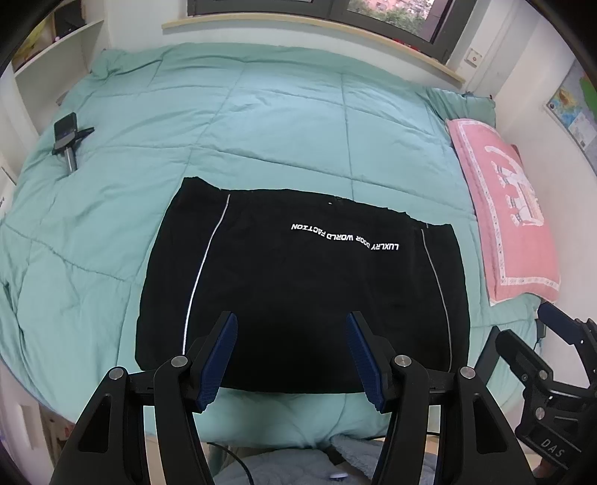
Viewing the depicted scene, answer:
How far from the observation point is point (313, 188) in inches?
17.63

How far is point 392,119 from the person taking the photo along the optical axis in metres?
0.629

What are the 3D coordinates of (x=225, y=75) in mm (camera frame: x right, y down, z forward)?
(-238, -609, 593)

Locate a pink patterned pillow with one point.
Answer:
(503, 208)

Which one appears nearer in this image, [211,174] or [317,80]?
[211,174]

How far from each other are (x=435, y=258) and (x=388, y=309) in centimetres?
12.3

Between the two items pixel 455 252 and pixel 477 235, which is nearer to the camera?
pixel 455 252

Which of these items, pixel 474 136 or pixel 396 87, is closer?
pixel 474 136

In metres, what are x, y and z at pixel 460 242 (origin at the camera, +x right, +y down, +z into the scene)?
(0.419, -0.028, 0.475)

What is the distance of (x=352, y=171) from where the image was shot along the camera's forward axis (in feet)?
1.602

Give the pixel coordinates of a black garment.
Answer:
[298,291]

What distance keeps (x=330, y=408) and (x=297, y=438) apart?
67mm

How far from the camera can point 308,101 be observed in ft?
1.933

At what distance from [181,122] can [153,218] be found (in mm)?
297

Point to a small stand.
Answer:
(67, 140)

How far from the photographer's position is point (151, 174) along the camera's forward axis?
0.403 m

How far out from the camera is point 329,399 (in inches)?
11.20

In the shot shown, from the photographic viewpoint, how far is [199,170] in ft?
1.387

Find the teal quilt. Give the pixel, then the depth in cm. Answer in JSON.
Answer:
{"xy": [261, 123], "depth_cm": 50.8}

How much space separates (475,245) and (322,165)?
0.456m

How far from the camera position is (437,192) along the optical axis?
0.524 metres
